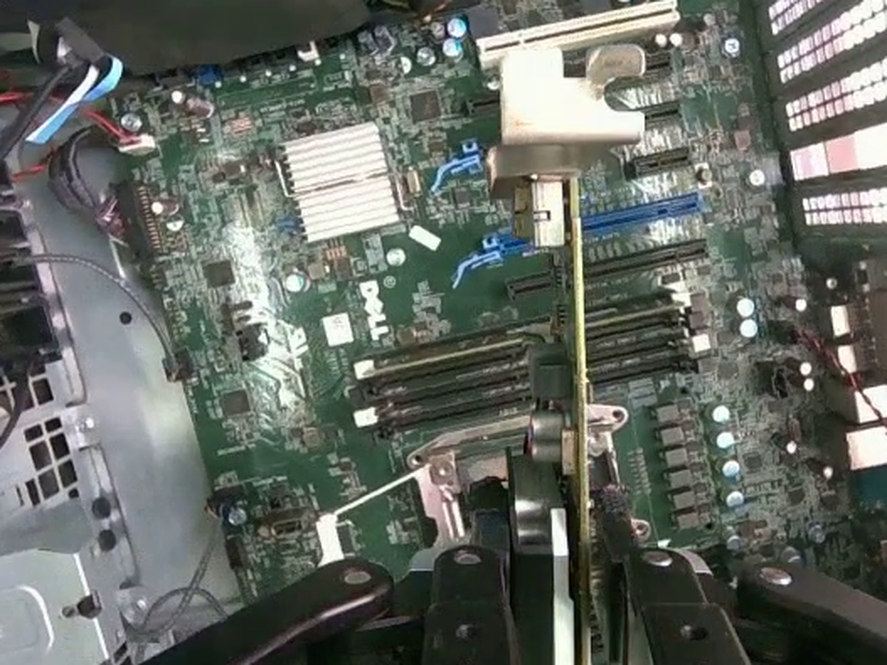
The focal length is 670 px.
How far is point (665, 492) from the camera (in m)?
0.309
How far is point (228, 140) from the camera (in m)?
0.288
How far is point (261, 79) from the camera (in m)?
0.286
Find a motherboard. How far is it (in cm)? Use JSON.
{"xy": [359, 308], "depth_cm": 29.7}
